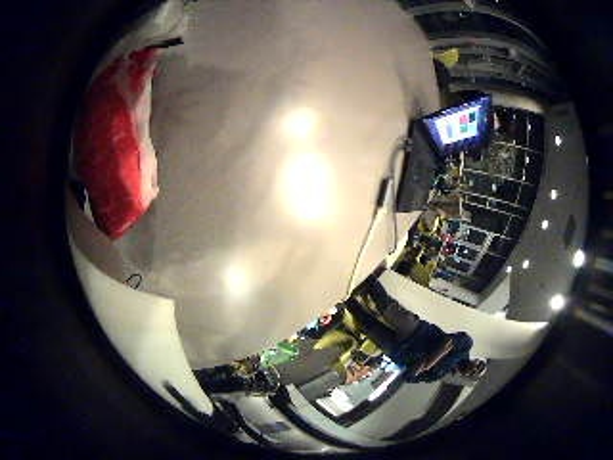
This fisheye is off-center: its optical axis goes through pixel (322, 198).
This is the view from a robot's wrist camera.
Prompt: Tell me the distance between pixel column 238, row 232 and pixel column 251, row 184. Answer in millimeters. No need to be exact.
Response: 54 mm

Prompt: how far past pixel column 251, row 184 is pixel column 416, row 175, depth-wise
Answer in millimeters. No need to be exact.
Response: 254 mm

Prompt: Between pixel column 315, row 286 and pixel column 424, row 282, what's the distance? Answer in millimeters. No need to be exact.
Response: 2541 mm

